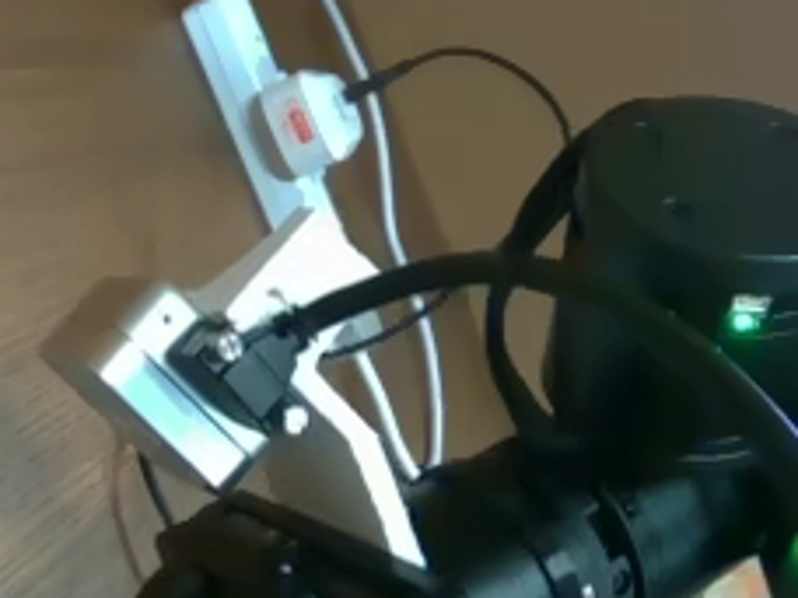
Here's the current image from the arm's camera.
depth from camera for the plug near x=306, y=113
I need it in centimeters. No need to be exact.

57 centimeters

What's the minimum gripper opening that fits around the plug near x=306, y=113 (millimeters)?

46 millimeters

